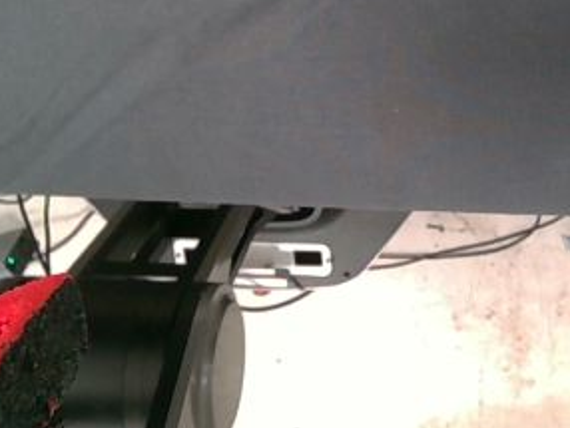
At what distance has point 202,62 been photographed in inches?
8.50

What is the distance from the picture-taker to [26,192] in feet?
0.837

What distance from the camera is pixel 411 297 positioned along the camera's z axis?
5.456ft

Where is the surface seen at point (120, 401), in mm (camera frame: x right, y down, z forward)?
(-105, 120, 536)

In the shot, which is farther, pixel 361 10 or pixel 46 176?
pixel 46 176

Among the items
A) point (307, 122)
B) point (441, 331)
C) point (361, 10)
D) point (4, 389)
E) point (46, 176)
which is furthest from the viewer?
point (441, 331)

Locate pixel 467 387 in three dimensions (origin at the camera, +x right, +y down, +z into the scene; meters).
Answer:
(0.436, 0.410, 1.842)

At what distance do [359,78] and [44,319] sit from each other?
0.138 m

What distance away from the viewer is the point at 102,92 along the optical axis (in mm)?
227

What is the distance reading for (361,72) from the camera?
210 millimetres

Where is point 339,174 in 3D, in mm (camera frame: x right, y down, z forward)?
(17, -12, 235)

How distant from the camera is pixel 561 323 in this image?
5.430ft

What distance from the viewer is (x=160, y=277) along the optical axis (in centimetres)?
66.3

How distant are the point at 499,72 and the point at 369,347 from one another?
1629 millimetres

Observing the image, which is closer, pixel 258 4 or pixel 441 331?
pixel 258 4

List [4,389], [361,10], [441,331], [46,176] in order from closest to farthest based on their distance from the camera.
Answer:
[4,389], [361,10], [46,176], [441,331]

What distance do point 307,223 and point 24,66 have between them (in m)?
0.788

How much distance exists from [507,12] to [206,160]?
3.94 inches

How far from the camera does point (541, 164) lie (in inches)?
8.73

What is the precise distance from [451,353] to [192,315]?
131.7 centimetres

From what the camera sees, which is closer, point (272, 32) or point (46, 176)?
point (272, 32)

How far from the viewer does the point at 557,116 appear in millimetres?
210
